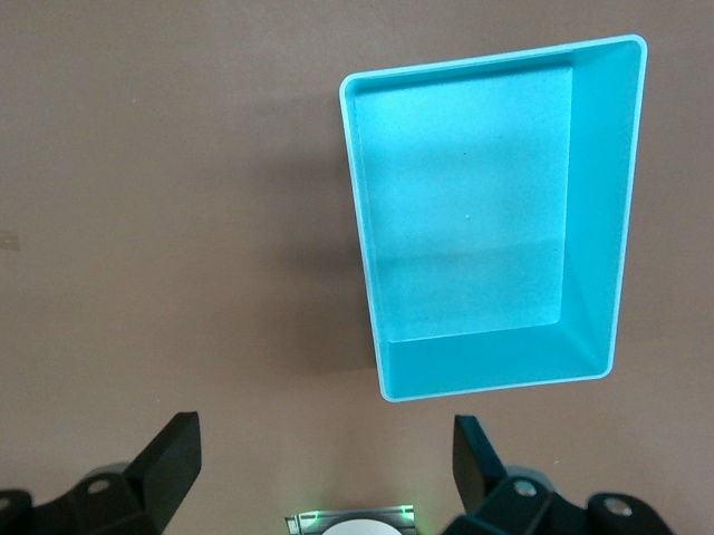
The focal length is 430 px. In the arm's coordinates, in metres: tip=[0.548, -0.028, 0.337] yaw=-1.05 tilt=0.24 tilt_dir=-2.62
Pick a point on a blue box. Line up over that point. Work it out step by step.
Blue box: pixel (492, 162)
Spot straight below the gripper: (346, 217)
Gap right in the image ~ 0.157 m
Gap up in the image ~ 0.060 m
Image right, in the arm's axes = (cos(yaw), sin(yaw)) = (cos(-1.05), sin(-1.05)) = (0.498, -0.867)
Image up, in the arm's axes = (-sin(yaw), cos(yaw)) = (0.867, 0.498)
Move = gap right * image right + gap up * image up = 0.157 * (0.498, -0.867) + 0.060 * (0.867, 0.498) = (0.130, -0.106) m
Target = tip + move = (0.548, -0.028) + (0.130, -0.106) = (0.678, -0.134) m
Distance to move = sqrt(0.130**2 + (-0.106)**2) = 0.168 m
Already lined up (within 0.02 m)? 0.168 >= 0.02, so no
